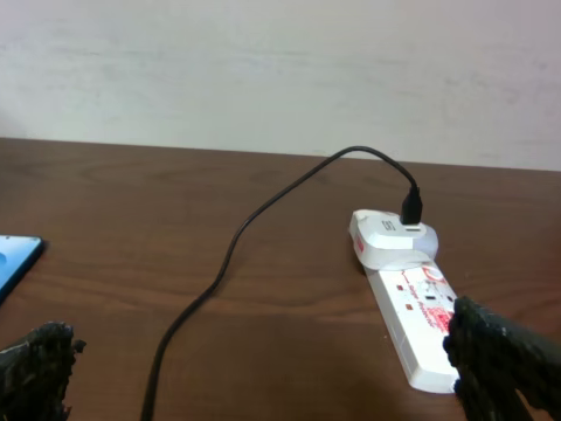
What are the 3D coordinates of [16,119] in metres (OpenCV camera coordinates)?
(-0.423, -0.146, 0.569)

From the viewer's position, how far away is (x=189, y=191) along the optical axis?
483 mm

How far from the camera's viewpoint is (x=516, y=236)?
47.3 cm

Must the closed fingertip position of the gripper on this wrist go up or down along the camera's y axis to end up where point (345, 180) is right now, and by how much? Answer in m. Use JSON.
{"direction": "up", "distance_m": 0.077}

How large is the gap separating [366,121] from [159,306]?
1.428 feet

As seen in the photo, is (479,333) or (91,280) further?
(91,280)

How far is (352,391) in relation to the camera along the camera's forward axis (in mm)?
270

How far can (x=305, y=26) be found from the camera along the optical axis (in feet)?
1.73

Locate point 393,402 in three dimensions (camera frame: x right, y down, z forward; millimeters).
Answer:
(77, 132, 267)

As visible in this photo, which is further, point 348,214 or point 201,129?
point 201,129

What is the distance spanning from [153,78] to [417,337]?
0.49 m

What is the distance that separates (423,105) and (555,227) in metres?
0.24

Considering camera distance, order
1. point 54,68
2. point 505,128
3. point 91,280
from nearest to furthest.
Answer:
point 91,280 < point 54,68 < point 505,128

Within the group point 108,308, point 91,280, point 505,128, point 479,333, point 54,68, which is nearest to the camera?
point 479,333

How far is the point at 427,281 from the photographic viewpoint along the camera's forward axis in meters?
0.34

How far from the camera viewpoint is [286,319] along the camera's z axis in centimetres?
31.9

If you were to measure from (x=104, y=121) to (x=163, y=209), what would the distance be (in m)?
0.24

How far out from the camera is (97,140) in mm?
594

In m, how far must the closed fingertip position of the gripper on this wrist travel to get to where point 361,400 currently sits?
0.21

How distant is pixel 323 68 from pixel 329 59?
15 millimetres

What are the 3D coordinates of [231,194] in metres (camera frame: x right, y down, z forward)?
(-0.064, -0.020, 0.488)

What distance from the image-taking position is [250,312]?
32.1 cm

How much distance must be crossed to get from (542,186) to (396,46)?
308mm

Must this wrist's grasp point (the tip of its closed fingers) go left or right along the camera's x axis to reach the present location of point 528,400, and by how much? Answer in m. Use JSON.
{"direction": "right", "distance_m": 0.054}

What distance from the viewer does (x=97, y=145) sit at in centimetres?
57.4

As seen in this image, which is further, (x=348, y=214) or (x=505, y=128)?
(x=505, y=128)

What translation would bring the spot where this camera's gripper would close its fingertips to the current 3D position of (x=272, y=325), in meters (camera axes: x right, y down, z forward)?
(0.002, 0.060, 0.217)
